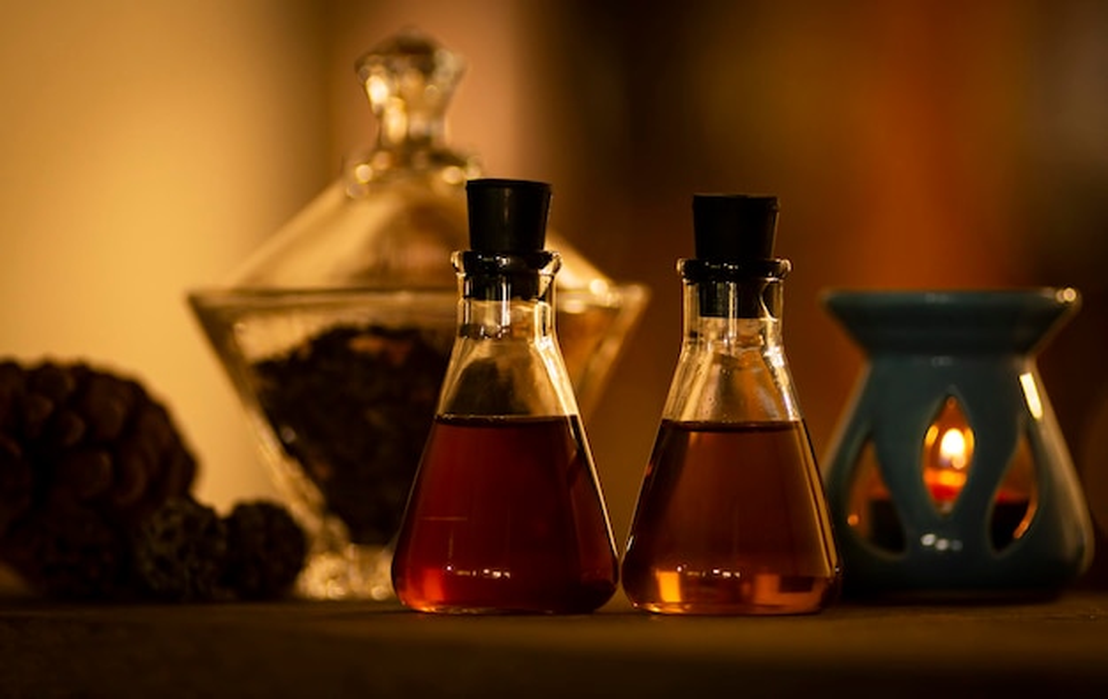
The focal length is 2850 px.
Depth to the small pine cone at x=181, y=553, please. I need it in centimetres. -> 73.0 centimetres
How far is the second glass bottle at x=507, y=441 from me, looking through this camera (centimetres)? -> 66.7 centimetres
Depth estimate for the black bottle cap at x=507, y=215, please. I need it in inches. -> 26.2 inches
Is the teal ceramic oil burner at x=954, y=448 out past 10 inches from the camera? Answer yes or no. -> Yes
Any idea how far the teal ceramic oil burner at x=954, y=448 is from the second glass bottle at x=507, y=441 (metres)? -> 0.128 metres
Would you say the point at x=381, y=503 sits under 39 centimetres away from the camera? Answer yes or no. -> No
